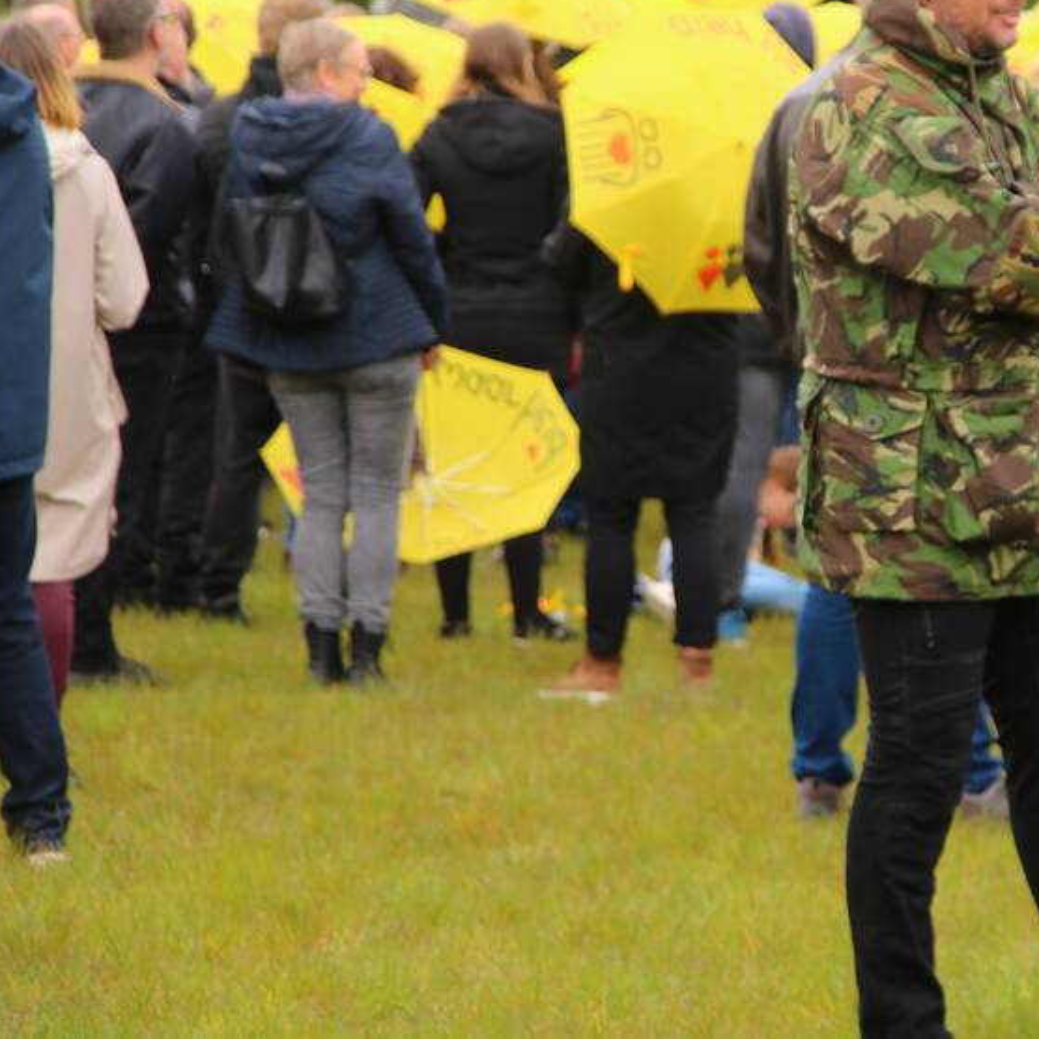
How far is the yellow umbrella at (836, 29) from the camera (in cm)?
2226.6
